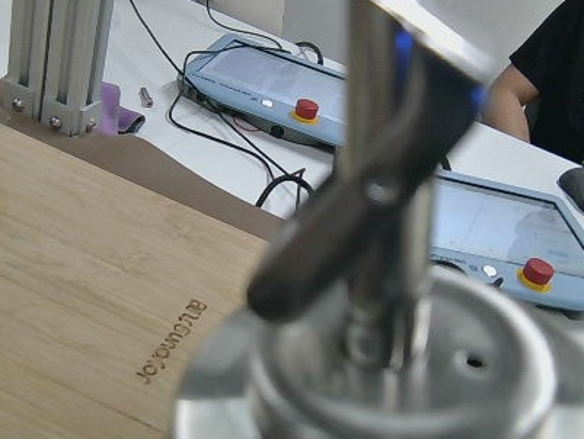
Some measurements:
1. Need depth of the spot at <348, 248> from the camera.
The spot at <348, 248> is at a depth of 124 millimeters.
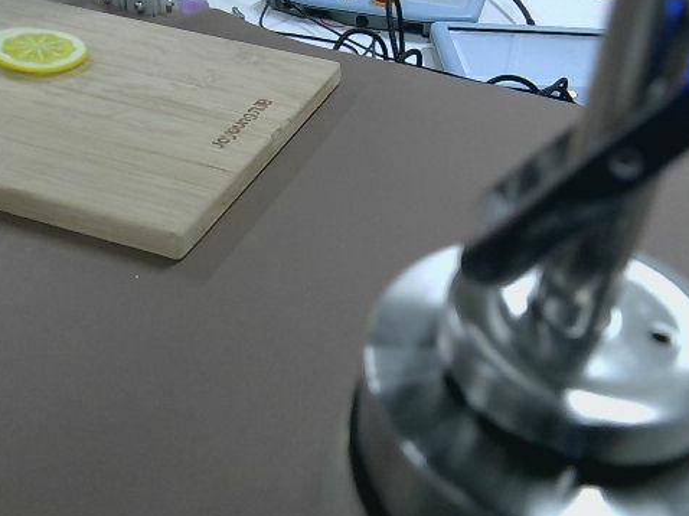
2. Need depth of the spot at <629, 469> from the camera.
The spot at <629, 469> is at a depth of 68 millimeters.
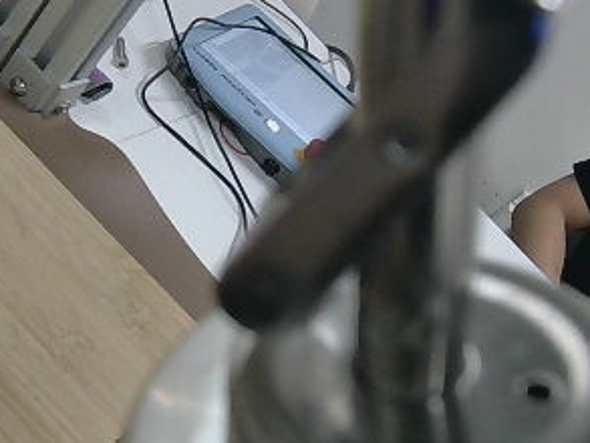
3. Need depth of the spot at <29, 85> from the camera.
The spot at <29, 85> is at a depth of 488 millimeters.
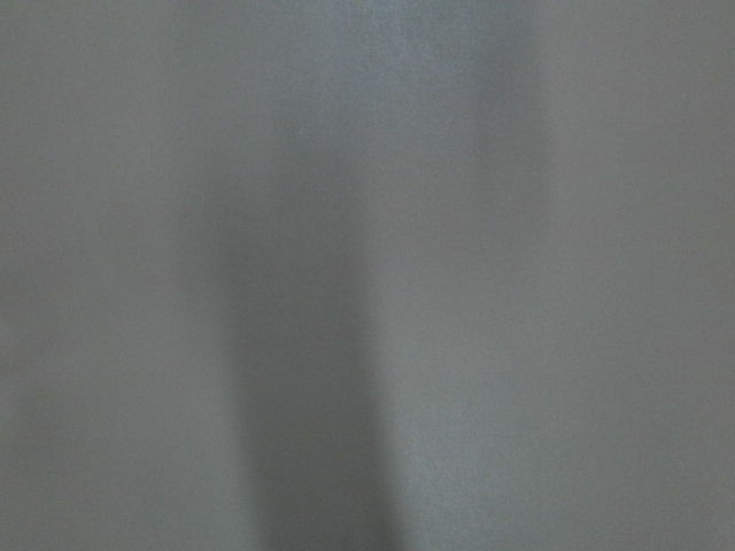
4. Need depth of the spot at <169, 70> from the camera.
The spot at <169, 70> is at a depth of 343 millimeters.
